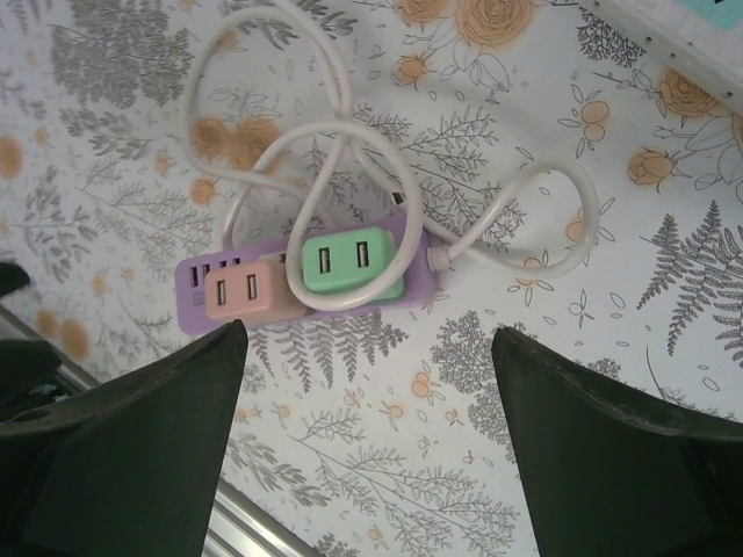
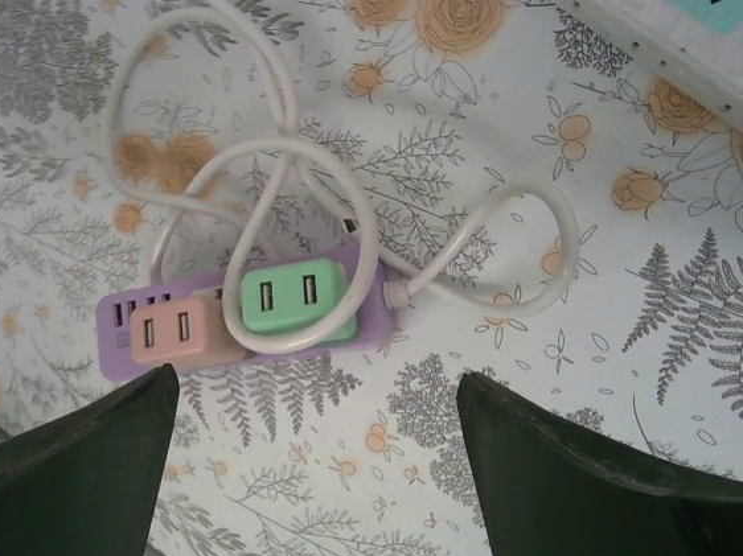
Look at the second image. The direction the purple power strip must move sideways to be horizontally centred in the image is right.
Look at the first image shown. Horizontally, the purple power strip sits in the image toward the left.
